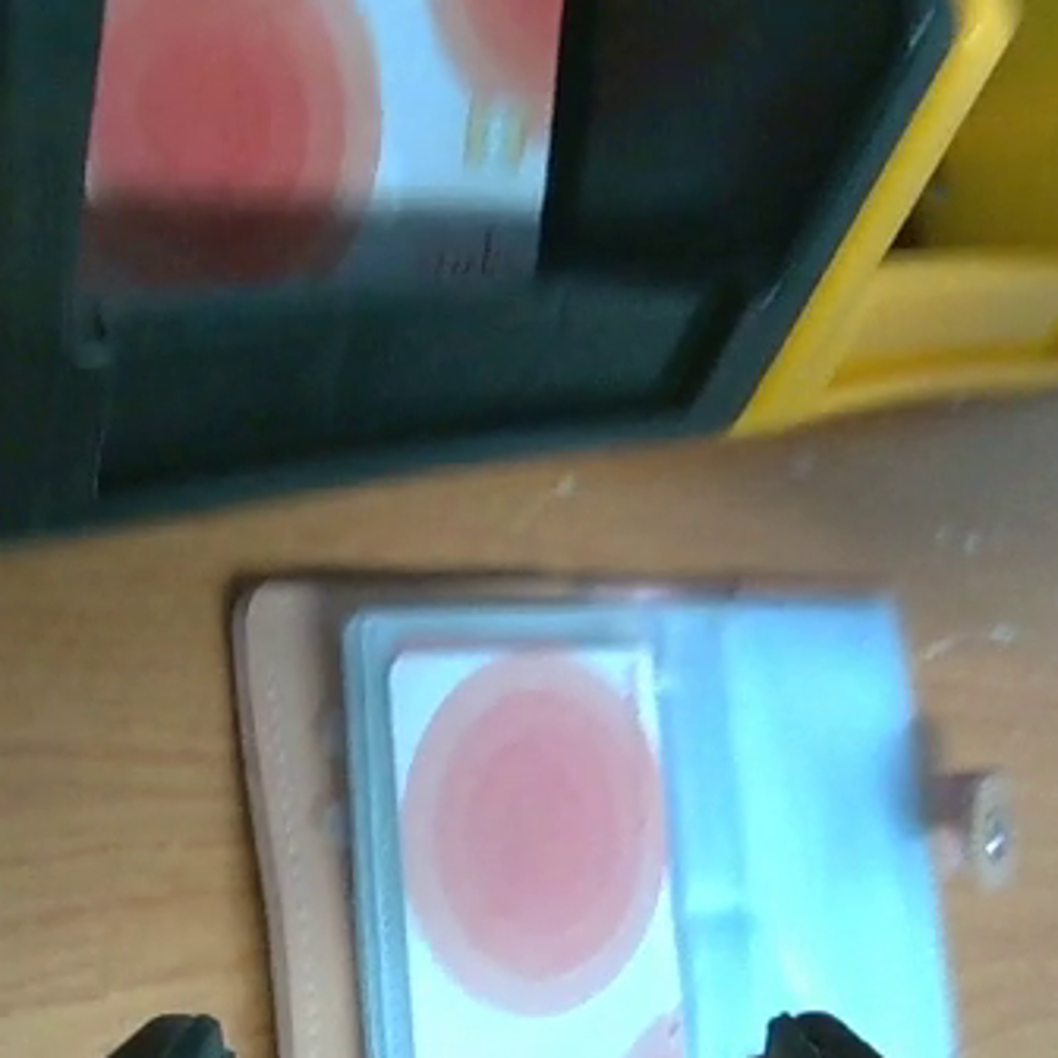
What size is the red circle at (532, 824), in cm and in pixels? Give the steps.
Real size ~ 5.2 cm
Edge pixels: (532, 656), (532, 1012)
Size in the image = 1012 - 656 = 356 px
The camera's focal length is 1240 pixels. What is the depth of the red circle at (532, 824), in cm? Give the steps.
Distance from the camera = focal length * real size / size in the image = 1240 * 5.2 / 356 = 18.1 cm
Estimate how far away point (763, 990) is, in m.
0.21
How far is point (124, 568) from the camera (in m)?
0.16
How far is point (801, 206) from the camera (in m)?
0.17
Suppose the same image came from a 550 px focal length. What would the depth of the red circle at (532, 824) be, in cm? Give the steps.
Distance from the camera = focal length * real size / size in the image = 550 * 5.2 / 356 = 8.0 cm
